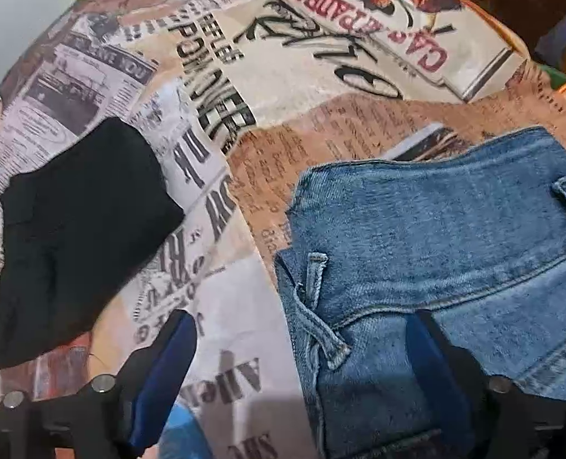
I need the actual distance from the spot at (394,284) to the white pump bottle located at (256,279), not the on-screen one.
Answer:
The camera can't see the white pump bottle from here.
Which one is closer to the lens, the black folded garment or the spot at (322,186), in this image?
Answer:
The spot at (322,186)
